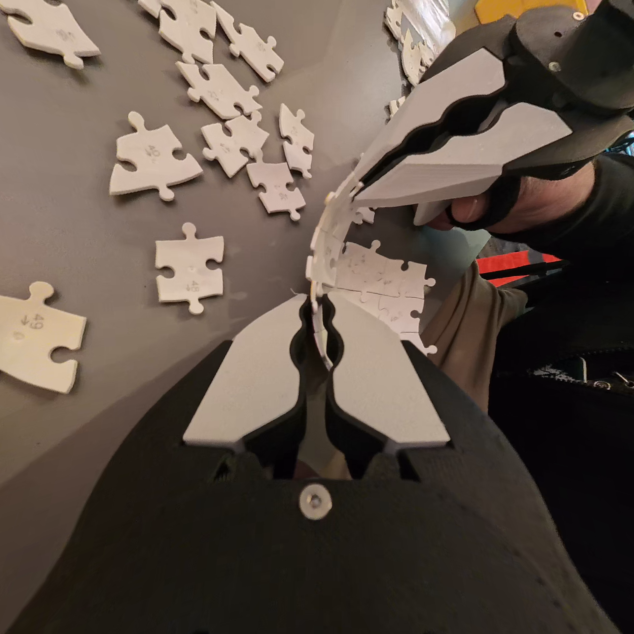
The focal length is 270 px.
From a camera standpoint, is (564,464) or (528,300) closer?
(564,464)

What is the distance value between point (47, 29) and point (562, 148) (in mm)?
213

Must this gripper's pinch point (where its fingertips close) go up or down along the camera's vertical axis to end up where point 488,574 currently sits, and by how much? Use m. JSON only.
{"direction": "down", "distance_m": 0.050}

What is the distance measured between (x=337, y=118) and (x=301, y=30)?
6.1 centimetres

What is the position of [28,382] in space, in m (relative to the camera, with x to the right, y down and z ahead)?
(-0.090, 0.020, 0.083)

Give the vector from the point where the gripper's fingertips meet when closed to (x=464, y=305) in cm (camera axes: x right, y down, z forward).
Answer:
(18.1, -0.4, 18.4)

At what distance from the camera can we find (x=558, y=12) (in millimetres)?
135

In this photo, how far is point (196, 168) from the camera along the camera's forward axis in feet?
0.406

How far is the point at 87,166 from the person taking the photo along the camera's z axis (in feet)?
0.336

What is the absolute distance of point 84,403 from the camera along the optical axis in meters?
0.092

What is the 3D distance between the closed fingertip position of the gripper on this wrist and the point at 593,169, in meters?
0.215

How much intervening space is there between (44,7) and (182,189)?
0.074m

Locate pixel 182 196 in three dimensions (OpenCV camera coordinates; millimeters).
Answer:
(-62, -55, 122)

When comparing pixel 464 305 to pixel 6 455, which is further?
pixel 464 305

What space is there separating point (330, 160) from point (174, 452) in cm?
18.9

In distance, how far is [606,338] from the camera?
0.733ft

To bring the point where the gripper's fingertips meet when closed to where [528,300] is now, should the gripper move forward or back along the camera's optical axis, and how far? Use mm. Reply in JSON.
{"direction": "forward", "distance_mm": 257}

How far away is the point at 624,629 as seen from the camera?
16.3cm

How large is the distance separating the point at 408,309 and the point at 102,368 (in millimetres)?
168

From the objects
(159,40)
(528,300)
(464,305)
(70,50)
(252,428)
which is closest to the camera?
(252,428)

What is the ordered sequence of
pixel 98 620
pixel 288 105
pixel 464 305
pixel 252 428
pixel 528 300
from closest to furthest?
1. pixel 98 620
2. pixel 252 428
3. pixel 288 105
4. pixel 464 305
5. pixel 528 300

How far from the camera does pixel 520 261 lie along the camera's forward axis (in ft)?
4.512

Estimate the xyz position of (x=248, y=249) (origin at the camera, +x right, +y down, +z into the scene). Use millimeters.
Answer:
(-35, -35, 137)

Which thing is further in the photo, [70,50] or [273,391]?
[70,50]

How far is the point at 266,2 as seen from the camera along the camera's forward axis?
0.169m

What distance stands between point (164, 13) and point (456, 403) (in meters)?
0.207

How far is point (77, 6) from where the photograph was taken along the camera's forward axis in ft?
0.354
